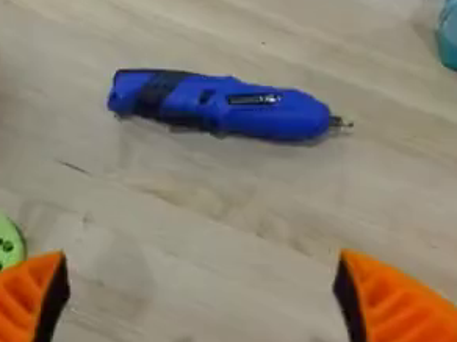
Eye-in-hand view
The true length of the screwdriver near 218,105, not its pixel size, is 228 mm.
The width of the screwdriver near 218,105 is 50 mm.
